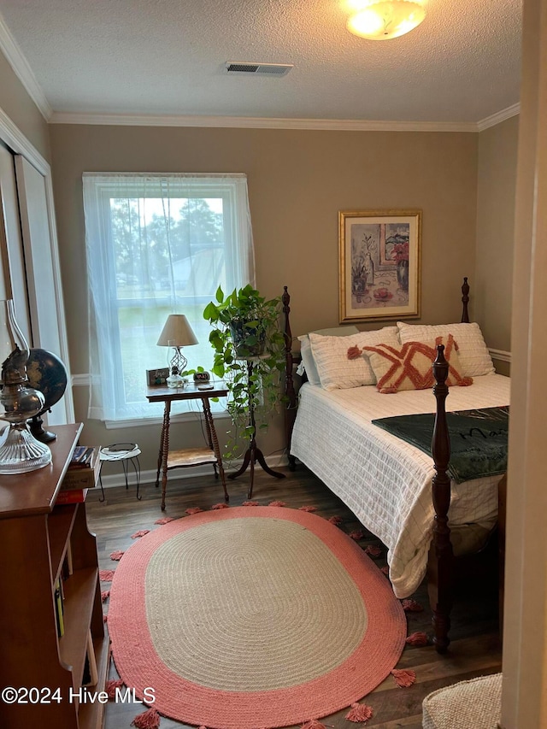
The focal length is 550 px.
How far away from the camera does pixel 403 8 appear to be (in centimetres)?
210

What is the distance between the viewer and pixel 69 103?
10.9ft

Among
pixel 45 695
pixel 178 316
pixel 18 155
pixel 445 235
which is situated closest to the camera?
pixel 45 695

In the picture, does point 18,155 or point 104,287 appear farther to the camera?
point 104,287

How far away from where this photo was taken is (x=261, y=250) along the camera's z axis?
3939mm

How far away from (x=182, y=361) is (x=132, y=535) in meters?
1.21

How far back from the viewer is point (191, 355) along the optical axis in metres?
3.89

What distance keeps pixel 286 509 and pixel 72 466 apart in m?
1.92

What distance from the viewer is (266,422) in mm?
4098

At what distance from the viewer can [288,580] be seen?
2602 millimetres

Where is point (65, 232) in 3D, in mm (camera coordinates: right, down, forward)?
(-1373, -868, 3609)

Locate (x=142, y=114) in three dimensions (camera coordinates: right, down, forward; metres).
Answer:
(-0.86, -1.64, 3.59)

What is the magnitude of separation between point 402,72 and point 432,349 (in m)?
1.67

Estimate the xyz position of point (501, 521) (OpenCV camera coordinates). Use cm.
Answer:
(84, 58, 202)

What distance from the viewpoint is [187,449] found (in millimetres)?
3842

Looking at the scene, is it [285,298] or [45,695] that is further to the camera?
[285,298]

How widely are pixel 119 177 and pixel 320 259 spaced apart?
1.51 metres

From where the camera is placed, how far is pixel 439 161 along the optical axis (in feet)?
13.6

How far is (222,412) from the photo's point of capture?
4.01 metres

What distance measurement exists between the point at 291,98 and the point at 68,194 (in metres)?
1.56

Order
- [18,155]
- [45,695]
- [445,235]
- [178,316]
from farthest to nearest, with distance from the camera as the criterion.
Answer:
1. [445,235]
2. [178,316]
3. [18,155]
4. [45,695]

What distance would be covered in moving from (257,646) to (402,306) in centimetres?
281

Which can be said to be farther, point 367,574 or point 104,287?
point 104,287
